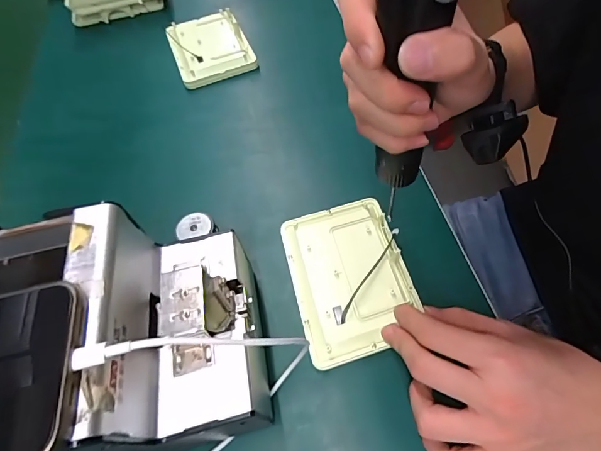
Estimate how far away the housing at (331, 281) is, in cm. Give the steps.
Opposite edges: (331, 209), (372, 355)
Physical size: about 13.4 cm
Apparent size = sqrt((372 - 331)^2 + (355 - 209)^2) = 152 px
Focal length: about 390 px
Distance = focal length * physical size / apparent size = 390 * 13.4 / 152 = 34.4 cm
